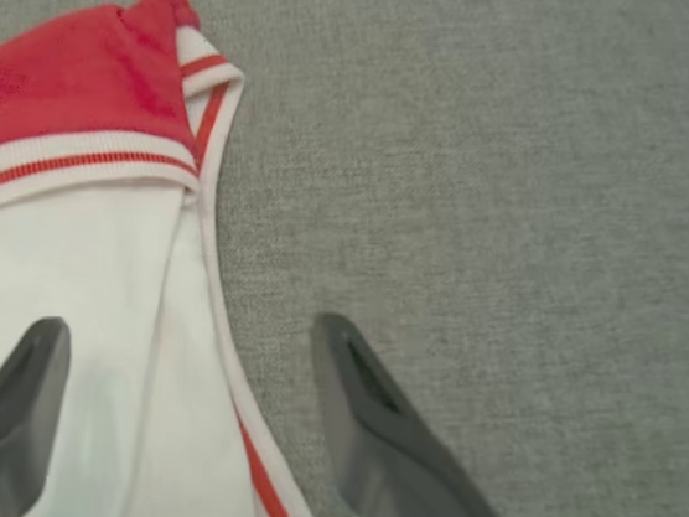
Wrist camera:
Please determine whether point <449, 30> is closer to the camera than point <134, 82>. Write 1 for yes and 0 for no.
0
If I'm looking through this camera, how far away is point <112, 239>, in cm?
13.8
Any idea how far point <410, 195> is from point <276, 122>, in cm?
3.9
Estimate the distance from the camera to point <410, 195>. I need it in cm.
15.9
In the actual world, point <112, 239> is how far from point <257, 375>, in cm?
4.7
Verify: point <276, 122> has smaller depth from the camera than point <257, 375>. Write 1 for yes and 0 for no.
0
